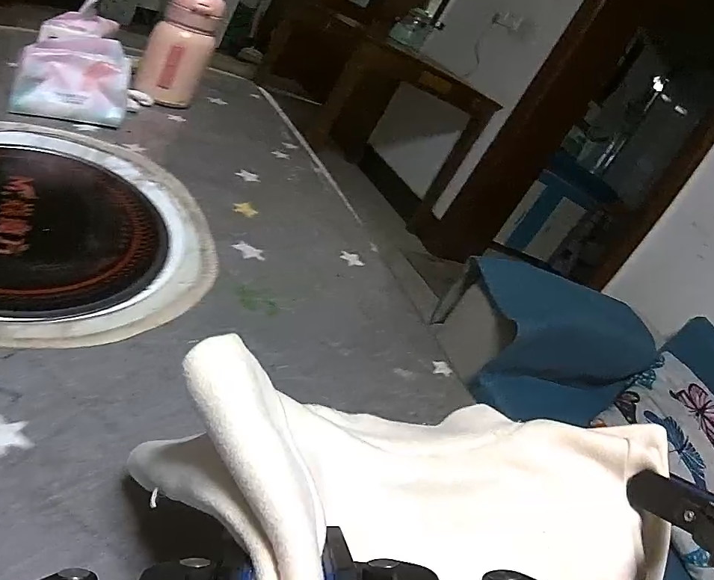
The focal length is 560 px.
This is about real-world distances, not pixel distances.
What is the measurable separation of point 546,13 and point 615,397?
174.9cm

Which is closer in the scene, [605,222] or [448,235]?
[448,235]

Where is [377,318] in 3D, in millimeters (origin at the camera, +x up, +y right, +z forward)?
(-23, 17, 458)

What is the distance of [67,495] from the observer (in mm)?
201

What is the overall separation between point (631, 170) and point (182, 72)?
3460 mm

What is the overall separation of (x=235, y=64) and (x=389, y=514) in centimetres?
429.4

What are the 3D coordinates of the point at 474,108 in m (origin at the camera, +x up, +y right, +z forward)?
(0.821, 0.528, 2.347)

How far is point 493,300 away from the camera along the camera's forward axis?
45.64 inches

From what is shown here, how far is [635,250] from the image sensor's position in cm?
178.8

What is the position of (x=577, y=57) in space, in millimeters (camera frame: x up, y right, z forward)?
(1042, 960, 2127)

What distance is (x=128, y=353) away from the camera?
28.9cm

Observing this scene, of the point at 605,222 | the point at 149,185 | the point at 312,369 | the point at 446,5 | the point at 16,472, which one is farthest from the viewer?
the point at 605,222

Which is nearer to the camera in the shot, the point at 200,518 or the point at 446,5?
the point at 200,518

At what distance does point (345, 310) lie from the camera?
1.448ft

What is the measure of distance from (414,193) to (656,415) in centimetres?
177.4

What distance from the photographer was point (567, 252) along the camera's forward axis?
3.324 m

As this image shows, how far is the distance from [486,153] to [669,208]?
93.3cm

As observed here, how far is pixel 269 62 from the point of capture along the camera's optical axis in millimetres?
2566

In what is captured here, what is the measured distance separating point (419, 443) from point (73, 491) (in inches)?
5.84

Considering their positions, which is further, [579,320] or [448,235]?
[448,235]

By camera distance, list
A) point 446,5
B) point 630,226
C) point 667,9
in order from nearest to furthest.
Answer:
point 630,226, point 667,9, point 446,5

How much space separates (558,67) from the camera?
2.139 meters

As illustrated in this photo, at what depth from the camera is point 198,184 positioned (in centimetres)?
49.9
